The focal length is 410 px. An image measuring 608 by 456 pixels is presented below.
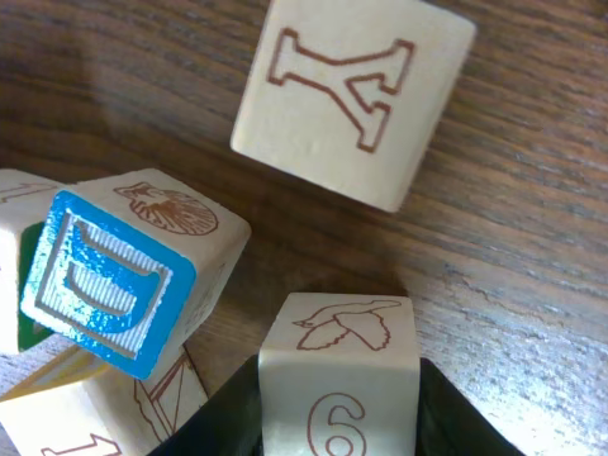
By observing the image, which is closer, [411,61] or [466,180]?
[411,61]

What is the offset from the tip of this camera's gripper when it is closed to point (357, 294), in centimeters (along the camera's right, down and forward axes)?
(0.6, -1.8, 0.6)

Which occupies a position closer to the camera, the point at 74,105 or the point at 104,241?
the point at 104,241

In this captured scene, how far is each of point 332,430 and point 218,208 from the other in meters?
0.056

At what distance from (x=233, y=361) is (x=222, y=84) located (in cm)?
7.3

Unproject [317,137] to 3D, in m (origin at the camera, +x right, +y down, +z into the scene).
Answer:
(0.002, -0.014, 0.065)

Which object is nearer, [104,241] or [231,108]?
[104,241]

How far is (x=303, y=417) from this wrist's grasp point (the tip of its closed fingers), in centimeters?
1.6

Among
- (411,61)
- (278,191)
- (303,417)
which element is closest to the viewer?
(411,61)

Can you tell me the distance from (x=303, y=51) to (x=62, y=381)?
0.274ft

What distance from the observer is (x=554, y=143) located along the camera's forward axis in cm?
8.7

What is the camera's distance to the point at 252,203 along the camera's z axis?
103 millimetres

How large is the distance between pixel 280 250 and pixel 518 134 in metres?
0.062

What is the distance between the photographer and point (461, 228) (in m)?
0.095

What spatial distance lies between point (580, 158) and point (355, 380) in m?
0.069

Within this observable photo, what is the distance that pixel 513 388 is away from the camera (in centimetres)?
10.2

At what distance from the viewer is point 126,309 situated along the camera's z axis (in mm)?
81

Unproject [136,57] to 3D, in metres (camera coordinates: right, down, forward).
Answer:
(-0.040, -0.041, 0.100)

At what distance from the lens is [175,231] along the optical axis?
3.19 inches

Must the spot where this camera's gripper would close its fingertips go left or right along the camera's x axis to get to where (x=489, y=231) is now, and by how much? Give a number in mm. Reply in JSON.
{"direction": "right", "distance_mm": 36}

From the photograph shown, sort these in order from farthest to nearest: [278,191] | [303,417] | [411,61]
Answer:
[278,191] → [303,417] → [411,61]

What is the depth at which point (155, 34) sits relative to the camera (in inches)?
3.86

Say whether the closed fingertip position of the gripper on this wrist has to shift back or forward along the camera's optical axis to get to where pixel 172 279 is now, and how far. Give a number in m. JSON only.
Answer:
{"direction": "back", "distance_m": 0.018}

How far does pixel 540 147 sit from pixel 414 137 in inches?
1.71

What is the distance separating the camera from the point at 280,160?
68 millimetres

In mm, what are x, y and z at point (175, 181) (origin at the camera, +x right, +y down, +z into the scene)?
(-31, -11, 103)

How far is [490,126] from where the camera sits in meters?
0.088
